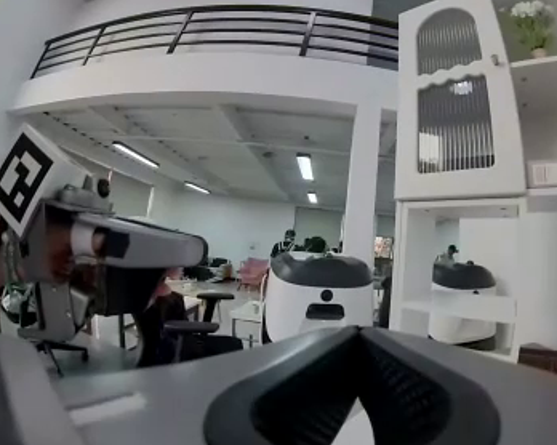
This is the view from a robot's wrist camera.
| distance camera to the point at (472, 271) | 1.0 m. |
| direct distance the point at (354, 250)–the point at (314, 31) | 2.4 m. |
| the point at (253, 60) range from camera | 2.0 m. |
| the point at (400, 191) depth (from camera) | 0.5 m. |
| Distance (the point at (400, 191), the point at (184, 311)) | 1.3 m. |
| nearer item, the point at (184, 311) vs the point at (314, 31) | The point at (184, 311). |
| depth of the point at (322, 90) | 1.9 m. |
